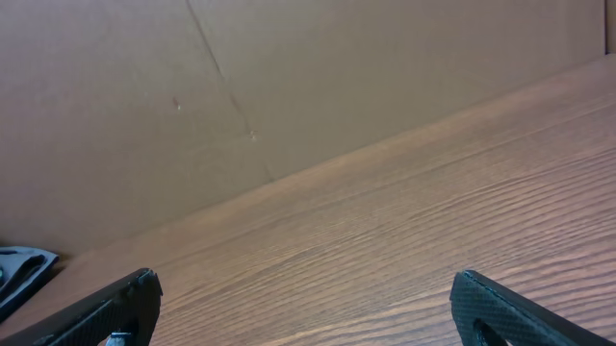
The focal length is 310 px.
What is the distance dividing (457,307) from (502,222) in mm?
289

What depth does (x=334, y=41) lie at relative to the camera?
0.560 metres

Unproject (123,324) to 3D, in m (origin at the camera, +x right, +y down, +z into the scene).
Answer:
(-0.045, 0.038, 0.077)

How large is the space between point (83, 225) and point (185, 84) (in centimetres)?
40.1

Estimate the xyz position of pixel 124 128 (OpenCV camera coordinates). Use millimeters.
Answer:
(-348, -84, 599)

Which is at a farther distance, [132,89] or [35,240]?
[35,240]

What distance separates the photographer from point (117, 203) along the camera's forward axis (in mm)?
663

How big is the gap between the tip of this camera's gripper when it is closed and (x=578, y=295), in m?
0.264

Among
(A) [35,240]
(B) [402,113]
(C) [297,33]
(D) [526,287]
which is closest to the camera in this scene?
(D) [526,287]

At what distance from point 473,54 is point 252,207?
0.503 meters

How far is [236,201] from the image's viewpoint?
2.139 ft

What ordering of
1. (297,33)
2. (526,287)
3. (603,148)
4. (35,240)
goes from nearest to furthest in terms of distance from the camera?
(526,287) → (603,148) → (297,33) → (35,240)

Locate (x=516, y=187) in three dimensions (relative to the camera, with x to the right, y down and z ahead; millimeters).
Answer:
(249, 19, 365)

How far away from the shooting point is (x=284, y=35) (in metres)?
0.552

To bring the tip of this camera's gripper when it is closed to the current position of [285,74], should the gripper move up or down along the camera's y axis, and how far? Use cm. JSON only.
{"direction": "up", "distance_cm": 21.5}

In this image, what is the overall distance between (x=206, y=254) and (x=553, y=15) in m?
0.736

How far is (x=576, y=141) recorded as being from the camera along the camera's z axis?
395 mm

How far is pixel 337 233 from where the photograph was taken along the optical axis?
42.6 centimetres

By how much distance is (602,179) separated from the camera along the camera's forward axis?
1.073 feet

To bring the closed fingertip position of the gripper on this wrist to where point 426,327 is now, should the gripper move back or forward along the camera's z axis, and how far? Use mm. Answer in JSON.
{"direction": "forward", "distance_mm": 170}

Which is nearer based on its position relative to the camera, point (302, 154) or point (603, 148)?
point (603, 148)

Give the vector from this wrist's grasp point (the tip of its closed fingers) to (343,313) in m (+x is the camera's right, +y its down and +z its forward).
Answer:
(0.038, 0.107, 0.215)

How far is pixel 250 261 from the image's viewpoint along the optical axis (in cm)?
44.7

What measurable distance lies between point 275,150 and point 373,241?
1.049 ft

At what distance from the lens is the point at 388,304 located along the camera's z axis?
299 millimetres

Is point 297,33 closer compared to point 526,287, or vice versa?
point 526,287

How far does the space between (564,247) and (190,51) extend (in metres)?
0.589
